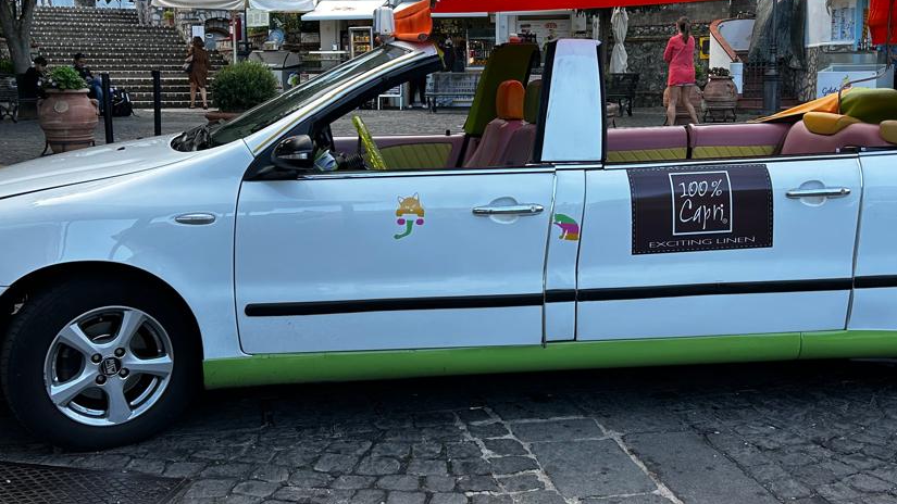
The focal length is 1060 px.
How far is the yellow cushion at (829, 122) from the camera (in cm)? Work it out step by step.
Edges: (802, 117), (857, 122)
True span ≈ 28.6 cm
Apparent span = sqrt((857 - 802)^2 + (122 - 117)^2) = 55 px
Distance = focal length * true span / apparent span = 1060 * 28.6 / 55 = 551.2 cm
